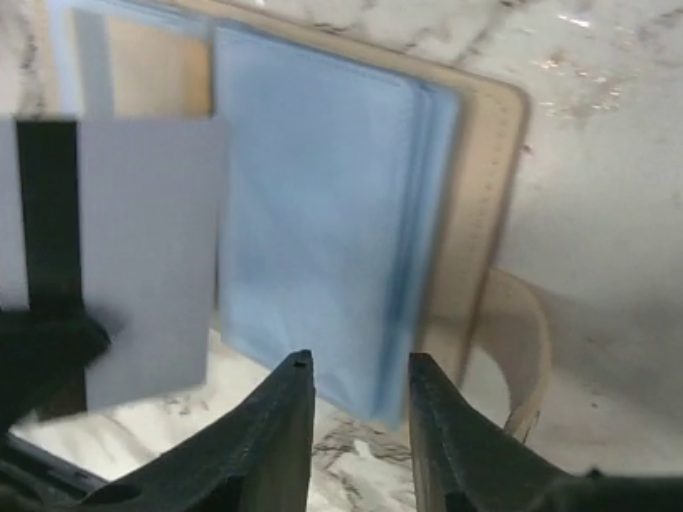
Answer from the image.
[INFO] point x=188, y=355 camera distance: 19.1 cm
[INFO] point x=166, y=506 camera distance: 6.7 cm
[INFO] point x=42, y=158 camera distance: 14.5 cm
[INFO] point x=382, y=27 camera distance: 14.4 cm
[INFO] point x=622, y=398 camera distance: 13.8 cm
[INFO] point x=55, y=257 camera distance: 15.7 cm
